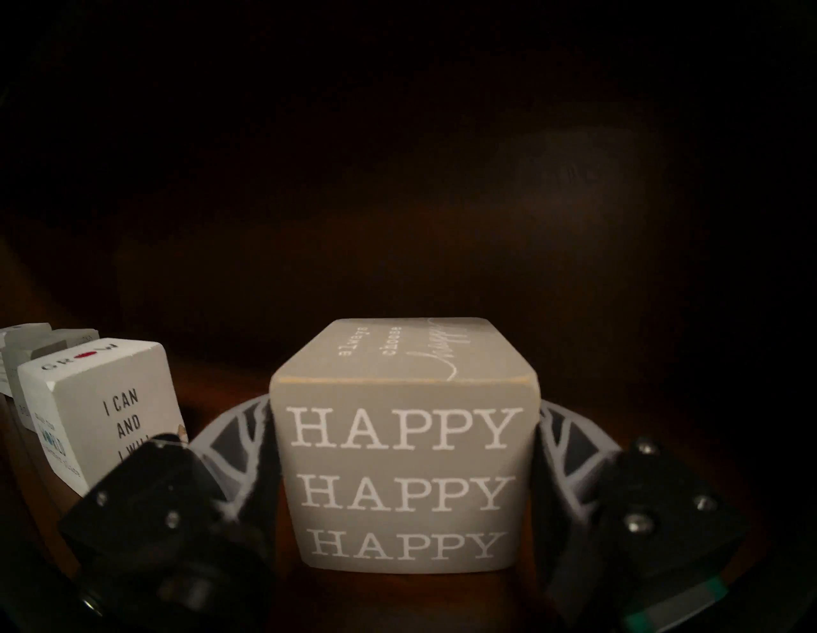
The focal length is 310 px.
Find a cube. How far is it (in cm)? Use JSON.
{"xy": [407, 420], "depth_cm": 8.4}
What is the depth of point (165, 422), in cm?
17.2
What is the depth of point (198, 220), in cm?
40.1
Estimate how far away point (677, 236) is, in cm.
21.0
